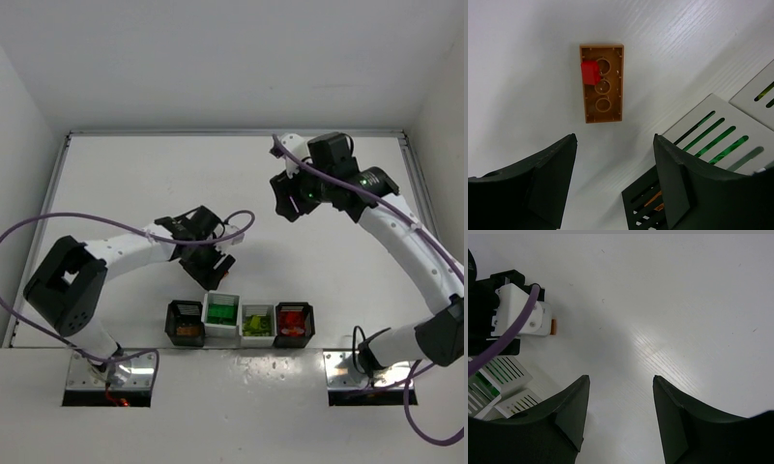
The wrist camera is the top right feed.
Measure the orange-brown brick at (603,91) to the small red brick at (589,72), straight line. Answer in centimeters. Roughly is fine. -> Approximately 2 cm.
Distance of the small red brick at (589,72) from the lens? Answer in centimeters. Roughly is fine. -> Approximately 14 cm.
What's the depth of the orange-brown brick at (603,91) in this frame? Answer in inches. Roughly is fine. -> The depth is 6 in.
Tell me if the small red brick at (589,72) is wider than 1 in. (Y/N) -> N.
